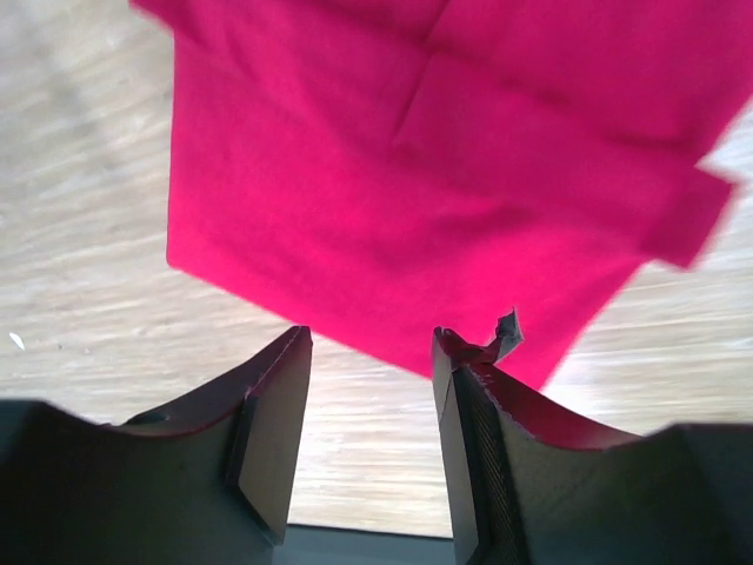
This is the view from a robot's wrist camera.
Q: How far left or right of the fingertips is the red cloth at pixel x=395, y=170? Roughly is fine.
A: right: 0.01m
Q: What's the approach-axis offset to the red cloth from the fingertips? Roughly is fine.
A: 0.08m
